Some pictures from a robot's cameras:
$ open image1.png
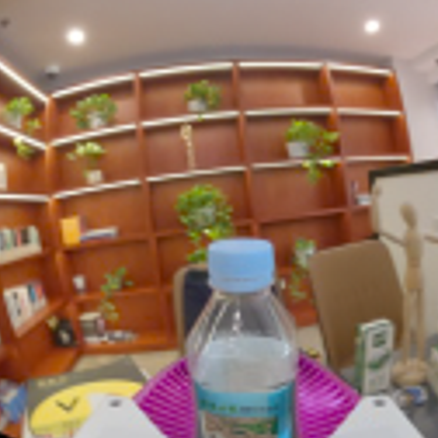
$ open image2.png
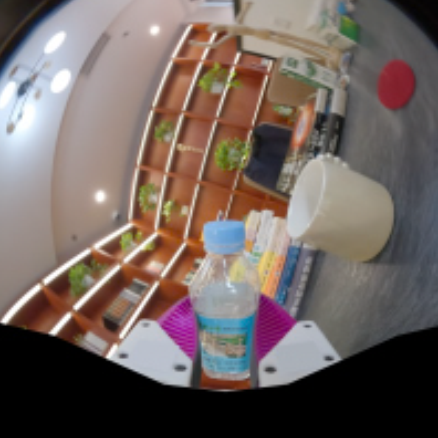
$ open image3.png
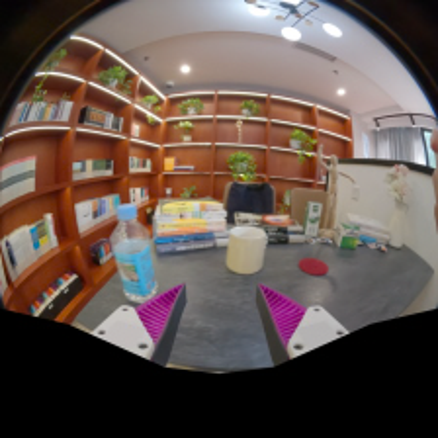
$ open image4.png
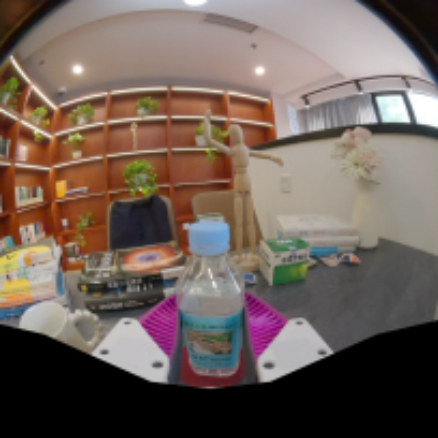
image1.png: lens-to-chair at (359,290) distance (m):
1.02
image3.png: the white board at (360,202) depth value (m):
0.86
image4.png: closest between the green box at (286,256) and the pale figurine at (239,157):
green box
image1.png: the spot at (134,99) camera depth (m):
2.34
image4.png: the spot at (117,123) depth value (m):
1.82
